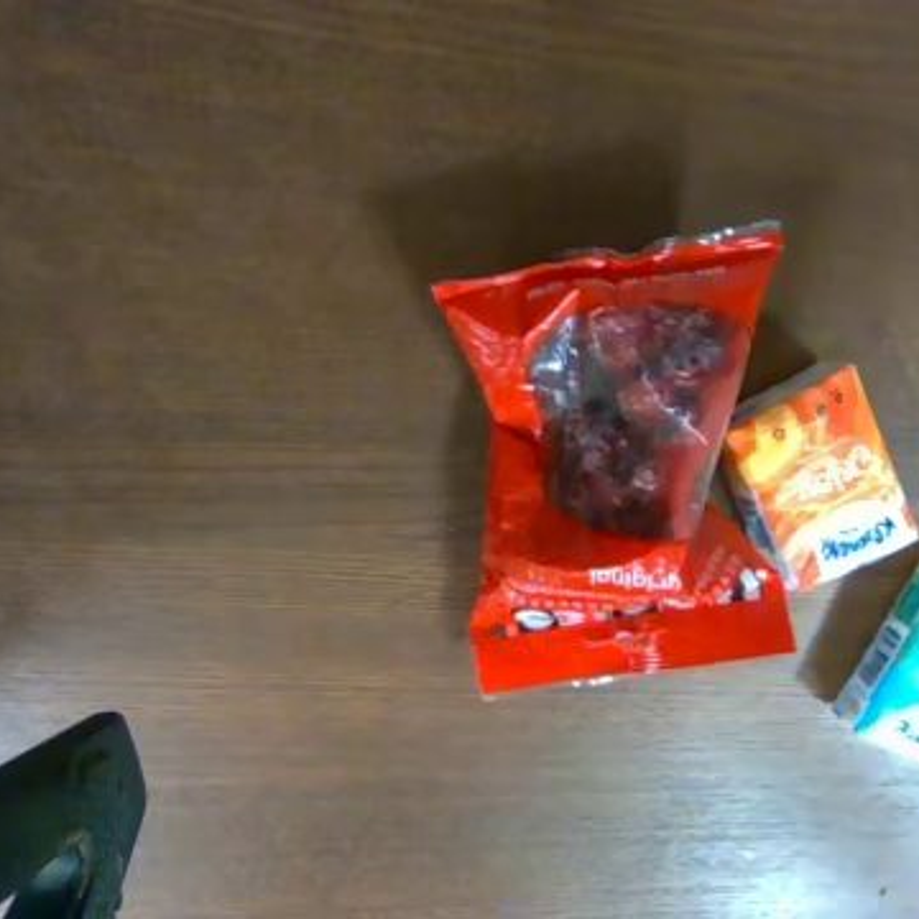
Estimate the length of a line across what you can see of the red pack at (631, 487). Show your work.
Actual span ≈ 14.3 cm
Edge pixels: (606, 253), (652, 669)
Span in the image = √((652 − 606)² + (669 − 253)²) = 419 px
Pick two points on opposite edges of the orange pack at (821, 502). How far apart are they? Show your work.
Actual span ≈ 7.4 cm
Edge pixels: (776, 388), (848, 571)
Span in the image = √((848 − 776)² + (571 − 388)²) = 197 px
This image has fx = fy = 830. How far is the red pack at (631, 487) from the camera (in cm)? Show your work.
Distance from the camera = focal length × actual span / span in the image = 830 × 14.3 / 419 = 28.3 cm
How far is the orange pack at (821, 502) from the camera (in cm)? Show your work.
Distance from the camera = focal length × actual span / span in the image = 830 × 7.4 / 197 = 31.2 cm
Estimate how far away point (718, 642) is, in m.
0.29
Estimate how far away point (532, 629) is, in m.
0.30
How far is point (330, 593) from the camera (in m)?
0.31
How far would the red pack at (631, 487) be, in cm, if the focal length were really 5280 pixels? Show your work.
Distance from the camera = focal length × actual span / span in the image = 5280 × 14.3 / 419 = 180.2 cm
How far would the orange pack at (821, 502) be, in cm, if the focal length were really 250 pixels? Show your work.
Distance from the camera = focal length × actual span / span in the image = 250 × 7.4 / 197 = 9.4 cm
